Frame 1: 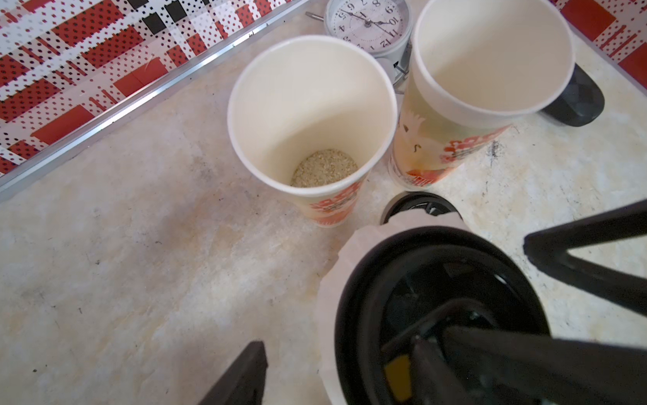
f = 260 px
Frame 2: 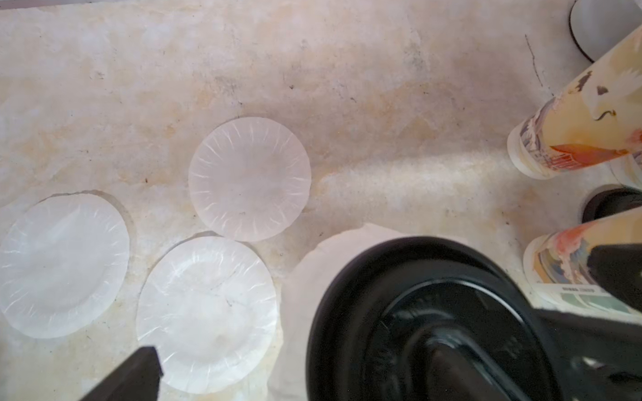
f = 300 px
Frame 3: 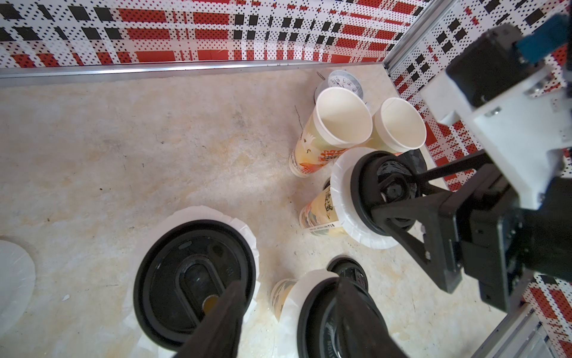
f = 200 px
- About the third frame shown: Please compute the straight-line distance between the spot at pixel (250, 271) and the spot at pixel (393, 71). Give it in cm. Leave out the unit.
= 77.1
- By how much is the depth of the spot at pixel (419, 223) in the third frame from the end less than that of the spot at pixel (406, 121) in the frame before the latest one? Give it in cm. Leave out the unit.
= 21.6
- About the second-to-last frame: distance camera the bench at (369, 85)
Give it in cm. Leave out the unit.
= 34.1
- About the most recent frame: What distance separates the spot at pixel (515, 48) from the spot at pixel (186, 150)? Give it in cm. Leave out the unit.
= 40.3
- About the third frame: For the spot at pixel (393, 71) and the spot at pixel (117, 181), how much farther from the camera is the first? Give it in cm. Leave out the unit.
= 37.5
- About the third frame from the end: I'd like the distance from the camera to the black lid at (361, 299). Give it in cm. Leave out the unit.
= 10.3
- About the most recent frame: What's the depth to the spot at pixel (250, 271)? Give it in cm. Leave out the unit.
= 17.2
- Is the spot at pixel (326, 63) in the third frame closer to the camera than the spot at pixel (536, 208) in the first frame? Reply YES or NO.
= NO.
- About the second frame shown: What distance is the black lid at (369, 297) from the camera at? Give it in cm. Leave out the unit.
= 10.3
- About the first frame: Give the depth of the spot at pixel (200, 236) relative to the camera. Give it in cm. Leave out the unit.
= 30.2
